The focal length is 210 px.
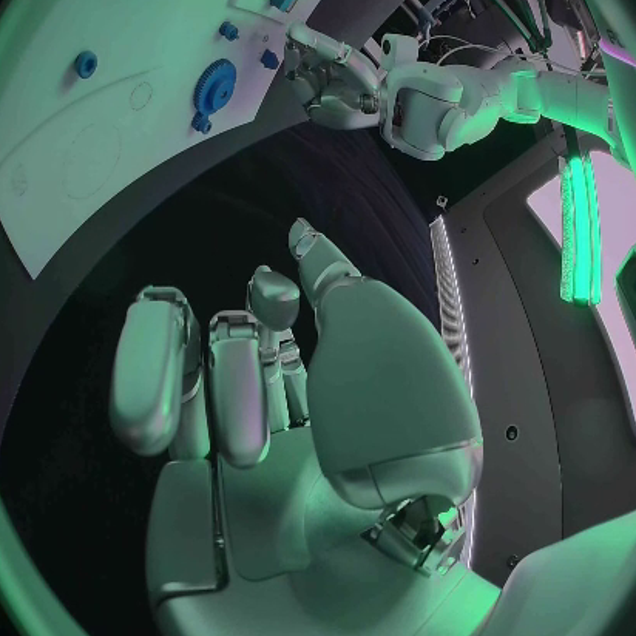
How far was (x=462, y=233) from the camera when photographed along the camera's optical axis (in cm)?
202.0

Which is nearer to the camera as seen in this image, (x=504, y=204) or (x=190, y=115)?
(x=190, y=115)

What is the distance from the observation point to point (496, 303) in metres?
1.355

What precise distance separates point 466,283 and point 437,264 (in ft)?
1.573

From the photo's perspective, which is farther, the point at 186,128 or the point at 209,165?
the point at 209,165

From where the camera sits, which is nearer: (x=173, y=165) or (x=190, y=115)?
(x=190, y=115)

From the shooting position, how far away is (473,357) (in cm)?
133.9

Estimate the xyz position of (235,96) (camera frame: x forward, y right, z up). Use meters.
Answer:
(0.224, -0.125, 0.260)

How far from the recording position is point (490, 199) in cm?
185.0

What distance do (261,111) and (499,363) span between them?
174.8cm

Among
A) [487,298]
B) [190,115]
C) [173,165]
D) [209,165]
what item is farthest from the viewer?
[487,298]

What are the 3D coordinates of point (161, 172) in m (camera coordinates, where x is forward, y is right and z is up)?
(0.212, -0.220, 0.159)

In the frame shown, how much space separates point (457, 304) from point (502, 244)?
718 mm

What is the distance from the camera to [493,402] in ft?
3.493

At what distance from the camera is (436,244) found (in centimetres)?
227.9

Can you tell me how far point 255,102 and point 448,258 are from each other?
2.371m

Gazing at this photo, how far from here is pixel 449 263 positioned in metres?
1.980

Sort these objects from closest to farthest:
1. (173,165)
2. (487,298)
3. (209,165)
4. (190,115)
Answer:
(190,115), (173,165), (209,165), (487,298)

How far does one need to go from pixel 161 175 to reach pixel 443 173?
9.777 feet

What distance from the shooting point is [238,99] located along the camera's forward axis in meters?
0.236

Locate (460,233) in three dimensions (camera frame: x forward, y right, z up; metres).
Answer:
(2.045, 1.704, 0.788)

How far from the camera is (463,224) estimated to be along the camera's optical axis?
6.769 ft

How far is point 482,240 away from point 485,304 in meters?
0.731
